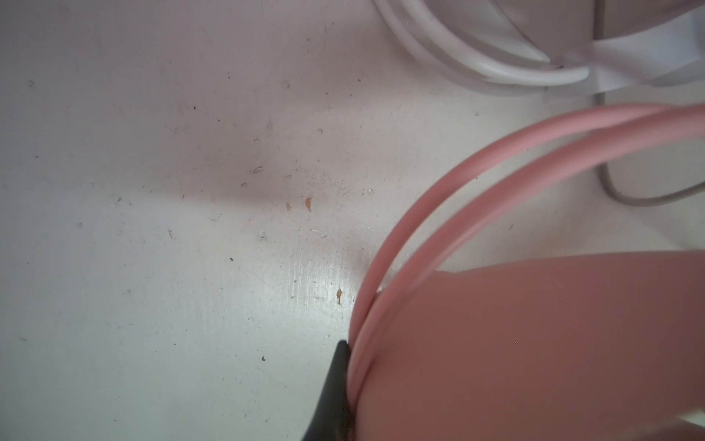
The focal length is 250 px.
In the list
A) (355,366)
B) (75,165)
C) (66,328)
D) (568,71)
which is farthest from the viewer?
(66,328)

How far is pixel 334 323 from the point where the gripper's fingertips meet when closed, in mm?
85

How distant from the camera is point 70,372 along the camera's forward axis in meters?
0.163

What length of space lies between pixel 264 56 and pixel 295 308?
14.5 centimetres

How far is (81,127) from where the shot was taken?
0.433ft

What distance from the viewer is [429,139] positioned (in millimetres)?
153

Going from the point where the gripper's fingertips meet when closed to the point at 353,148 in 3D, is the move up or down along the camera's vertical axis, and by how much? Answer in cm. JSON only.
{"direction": "up", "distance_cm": 9.0}

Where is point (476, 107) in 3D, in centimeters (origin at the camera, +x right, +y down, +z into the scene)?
(7.6, -6.3, 15.2)

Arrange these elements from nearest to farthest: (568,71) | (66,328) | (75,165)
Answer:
(568,71), (75,165), (66,328)

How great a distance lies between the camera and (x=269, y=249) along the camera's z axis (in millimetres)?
158

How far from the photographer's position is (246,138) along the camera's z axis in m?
0.142

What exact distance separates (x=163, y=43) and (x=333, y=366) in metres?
0.166

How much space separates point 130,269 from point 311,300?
4.44 inches

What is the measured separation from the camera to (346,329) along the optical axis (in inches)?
6.99

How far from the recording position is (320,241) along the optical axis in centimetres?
16.1

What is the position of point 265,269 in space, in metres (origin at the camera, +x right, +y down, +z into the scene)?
(-0.057, 0.032, 0.161)

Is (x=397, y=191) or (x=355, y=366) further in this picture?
(x=397, y=191)

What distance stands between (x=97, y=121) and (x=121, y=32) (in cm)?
4.5

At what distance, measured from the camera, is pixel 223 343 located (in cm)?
17.0

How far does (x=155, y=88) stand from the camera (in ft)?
0.432

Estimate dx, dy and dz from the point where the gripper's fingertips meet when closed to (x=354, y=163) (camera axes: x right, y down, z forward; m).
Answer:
(0.002, -0.081, 0.058)

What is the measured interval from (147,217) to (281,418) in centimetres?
16.5

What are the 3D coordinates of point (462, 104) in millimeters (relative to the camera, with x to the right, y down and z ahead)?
(66, -64, 150)

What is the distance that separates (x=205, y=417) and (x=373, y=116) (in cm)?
23.2

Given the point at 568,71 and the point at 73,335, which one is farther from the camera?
the point at 73,335

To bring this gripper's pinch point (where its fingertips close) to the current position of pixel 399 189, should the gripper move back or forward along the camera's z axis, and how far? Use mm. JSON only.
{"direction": "forward", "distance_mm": 64}

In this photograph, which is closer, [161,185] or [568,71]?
[568,71]
